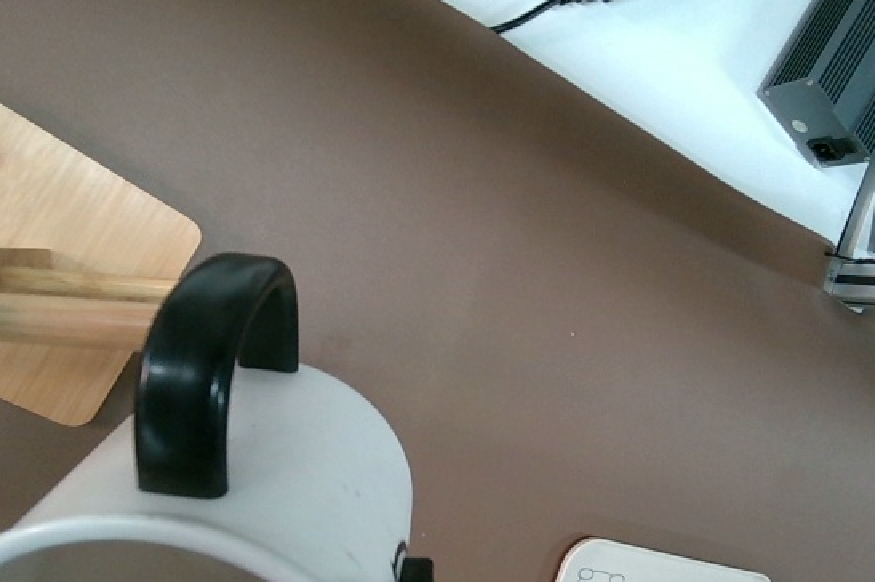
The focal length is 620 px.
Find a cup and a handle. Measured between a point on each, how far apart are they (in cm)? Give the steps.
Cup: pixel (287, 483), depth ≈ 12.2 cm
Handle: pixel (207, 368), depth ≈ 10.3 cm
Gap in the image plane ≈ 2.5 cm
Depth gap = 12.2 − 10.3 = 1.9 cm
Straight-line distance = √(gap in the image plane² + depth gap²) = √(2.5² + 1.9²) = 3.1 cm
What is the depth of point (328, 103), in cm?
44.6
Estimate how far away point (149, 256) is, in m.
0.411
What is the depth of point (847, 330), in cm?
70.3
